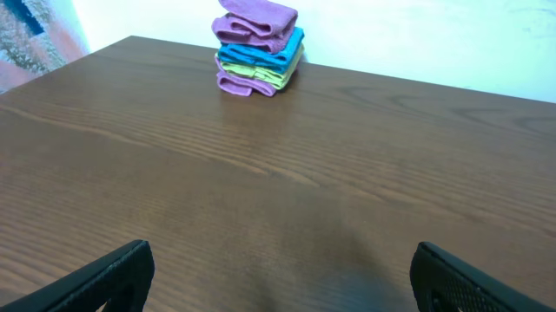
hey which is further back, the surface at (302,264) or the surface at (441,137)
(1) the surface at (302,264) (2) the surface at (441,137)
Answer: 2
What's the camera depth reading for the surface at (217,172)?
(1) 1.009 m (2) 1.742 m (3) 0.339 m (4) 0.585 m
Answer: 3
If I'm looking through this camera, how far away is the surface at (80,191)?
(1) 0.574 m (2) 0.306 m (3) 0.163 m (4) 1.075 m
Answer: 2
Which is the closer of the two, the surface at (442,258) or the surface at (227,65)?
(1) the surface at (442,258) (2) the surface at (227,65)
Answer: 1
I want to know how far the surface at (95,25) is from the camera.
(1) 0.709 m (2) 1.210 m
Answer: 1
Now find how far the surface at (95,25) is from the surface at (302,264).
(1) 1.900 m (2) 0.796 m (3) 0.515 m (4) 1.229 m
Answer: 2
